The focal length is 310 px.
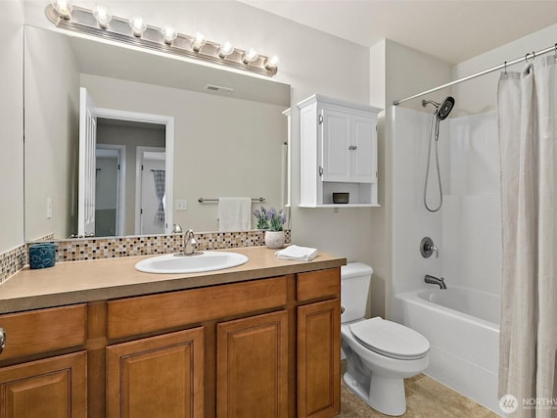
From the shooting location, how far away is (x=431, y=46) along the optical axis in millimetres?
2579

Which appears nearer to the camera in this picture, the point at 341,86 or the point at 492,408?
the point at 492,408

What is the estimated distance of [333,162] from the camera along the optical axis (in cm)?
214

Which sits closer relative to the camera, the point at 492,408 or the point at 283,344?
the point at 283,344

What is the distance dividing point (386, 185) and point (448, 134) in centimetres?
97

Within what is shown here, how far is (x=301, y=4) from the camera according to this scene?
2.01 meters

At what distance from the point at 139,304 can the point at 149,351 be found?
0.19 m

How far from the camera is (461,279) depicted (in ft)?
8.96

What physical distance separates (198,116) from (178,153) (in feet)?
0.84

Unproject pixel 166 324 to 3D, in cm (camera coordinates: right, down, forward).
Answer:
(-43, 45, 118)

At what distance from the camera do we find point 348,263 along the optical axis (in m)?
2.36

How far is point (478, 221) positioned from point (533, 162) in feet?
4.24

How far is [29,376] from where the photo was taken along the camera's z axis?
3.16 ft

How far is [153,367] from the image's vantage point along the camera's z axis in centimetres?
116

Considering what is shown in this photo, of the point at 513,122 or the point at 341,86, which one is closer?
the point at 513,122

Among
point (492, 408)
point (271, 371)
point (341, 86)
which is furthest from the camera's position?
point (341, 86)

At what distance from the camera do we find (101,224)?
159 cm

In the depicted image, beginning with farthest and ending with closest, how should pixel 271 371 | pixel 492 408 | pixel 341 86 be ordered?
pixel 341 86, pixel 492 408, pixel 271 371

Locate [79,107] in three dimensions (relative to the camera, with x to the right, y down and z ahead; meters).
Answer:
(-1.00, -0.51, 1.54)

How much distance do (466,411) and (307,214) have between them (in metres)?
1.50

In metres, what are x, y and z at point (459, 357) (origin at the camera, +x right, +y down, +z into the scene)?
(1.16, 0.96, 1.98)

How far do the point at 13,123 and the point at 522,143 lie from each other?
7.45ft

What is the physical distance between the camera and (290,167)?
216 cm
